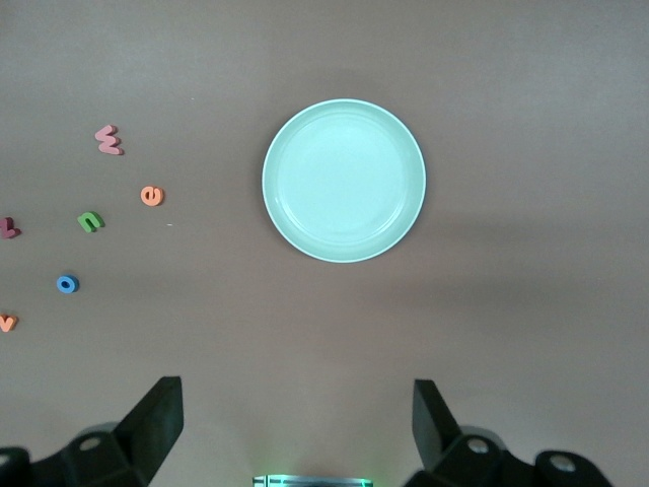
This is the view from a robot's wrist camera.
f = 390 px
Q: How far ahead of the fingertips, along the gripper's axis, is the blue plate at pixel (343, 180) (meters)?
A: 0.343 m
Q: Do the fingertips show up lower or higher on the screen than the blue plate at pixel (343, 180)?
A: lower
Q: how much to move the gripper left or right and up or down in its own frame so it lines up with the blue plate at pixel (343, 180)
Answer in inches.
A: right 1.3 in, up 4.0 in
